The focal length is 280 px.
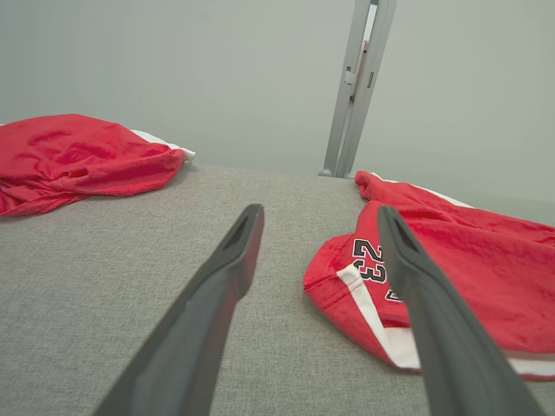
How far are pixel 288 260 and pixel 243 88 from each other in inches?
20.02

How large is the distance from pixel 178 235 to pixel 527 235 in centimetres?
38.7

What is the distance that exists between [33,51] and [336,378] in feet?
2.701

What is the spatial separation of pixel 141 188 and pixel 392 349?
11.74 inches

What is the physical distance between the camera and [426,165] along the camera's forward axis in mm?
728

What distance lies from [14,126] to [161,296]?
28.7cm

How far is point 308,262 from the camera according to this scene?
0.265 metres

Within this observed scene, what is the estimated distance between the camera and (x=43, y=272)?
23.8cm

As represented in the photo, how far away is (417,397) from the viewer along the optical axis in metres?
0.176

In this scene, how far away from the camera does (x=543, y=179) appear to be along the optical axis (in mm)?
743

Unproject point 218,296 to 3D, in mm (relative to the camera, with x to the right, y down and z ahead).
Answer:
(-14, 22, 73)

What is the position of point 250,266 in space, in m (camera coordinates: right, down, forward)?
(-0.008, 0.018, 0.090)

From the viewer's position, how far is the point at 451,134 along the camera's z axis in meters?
0.678

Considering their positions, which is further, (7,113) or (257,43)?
(7,113)

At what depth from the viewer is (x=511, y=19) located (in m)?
0.532

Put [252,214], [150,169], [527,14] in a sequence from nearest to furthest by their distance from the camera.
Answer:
[252,214], [150,169], [527,14]

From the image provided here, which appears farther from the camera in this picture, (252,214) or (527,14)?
(527,14)

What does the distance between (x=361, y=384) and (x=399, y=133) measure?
0.641m

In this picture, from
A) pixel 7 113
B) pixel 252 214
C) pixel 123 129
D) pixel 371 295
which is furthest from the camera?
pixel 7 113

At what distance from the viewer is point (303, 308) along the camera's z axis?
22.3 centimetres

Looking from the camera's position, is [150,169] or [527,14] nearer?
[150,169]

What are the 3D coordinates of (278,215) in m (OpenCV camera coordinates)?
(0.002, 0.009, 0.324)

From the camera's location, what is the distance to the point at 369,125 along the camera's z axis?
67.8 centimetres
